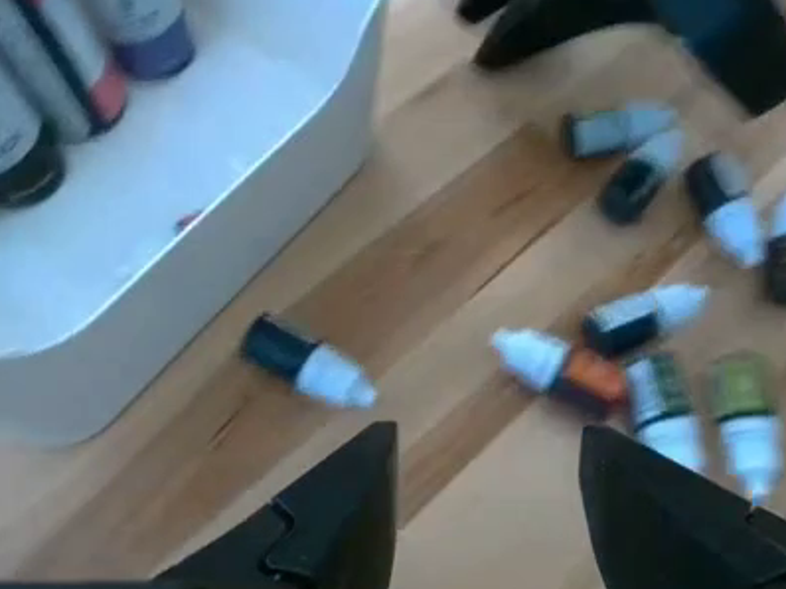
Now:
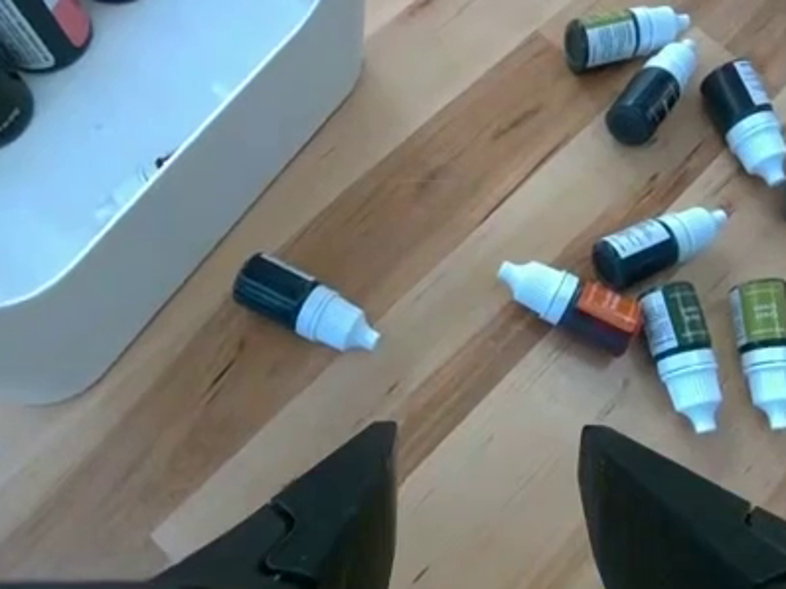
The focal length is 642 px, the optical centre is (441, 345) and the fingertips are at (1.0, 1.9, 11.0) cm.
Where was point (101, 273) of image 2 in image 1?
[121, 326]
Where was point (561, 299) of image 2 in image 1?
[551, 366]
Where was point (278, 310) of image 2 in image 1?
[281, 367]
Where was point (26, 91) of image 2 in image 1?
[61, 157]
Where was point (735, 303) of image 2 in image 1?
[715, 375]
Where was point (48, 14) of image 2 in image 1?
[88, 89]
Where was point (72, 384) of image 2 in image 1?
[78, 430]
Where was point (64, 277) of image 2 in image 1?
[89, 325]
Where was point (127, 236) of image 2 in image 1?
[148, 292]
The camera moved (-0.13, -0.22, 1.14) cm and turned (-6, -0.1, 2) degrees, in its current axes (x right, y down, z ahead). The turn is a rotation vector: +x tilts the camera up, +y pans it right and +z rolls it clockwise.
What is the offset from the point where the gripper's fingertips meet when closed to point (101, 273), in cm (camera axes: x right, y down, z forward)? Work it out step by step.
Match in image 1: (121, 326)
Lens distortion: small
Without the rotation = (121, 326) rotated by (6, 0.1, -2) degrees = (118, 270)
Shift in x = 118 − 101 = 17 px
Pixels from centre = 118 − 441 = -323 px
Depth = (focal length × move right − pixels from centre × move ahead) / shift = (642 × (-0.13) − (-323) × 1.14) / 17 = (-83.46 − (-368.22)) / 17 = 284.76 / 17 = 16.8 cm
Right of the camera = (x − centre x) × depth / focal length = (101 − 441) × 16.8 / 642 = -8.9 cm
Down from the camera = (y − centre y) × depth / focal length = (273 − 345) × 16.8 / 642 = -1.9 cm
From the fingertips = (right, down, depth) − fingertips = (-8.9, -1.9, 16.8) − (1.0, 1.9, 11.0) = (-9.9, -3.8, 5.8) cm
If I closed now, would that point be between the fingertips? no
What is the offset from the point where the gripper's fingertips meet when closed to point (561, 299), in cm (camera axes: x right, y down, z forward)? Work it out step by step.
Match in image 1: (551, 366)
Lens distortion: small
Without the rotation = (551, 366) rotated by (6, 0.1, -2) degrees = (552, 295)
Shift in x = 552 − 561 = -9 px, too small to triangulate
Depth ≈ 21.1 cm
Right of the camera = (x − centre x) × depth / focal length = (561 − 441) × 21.1 / 642 = 3.9 cm
Down from the camera = (y − centre y) × depth / focal length = (299 − 345) × 21.1 / 642 = -1.5 cm
From the fingertips = (right, down, depth) − fingertips = (3.9, -1.5, 21.1) − (1.0, 1.9, 11.0) = (2.9, -3.4, 10.1) cm
If I closed now, would that point be between the fingertips? no
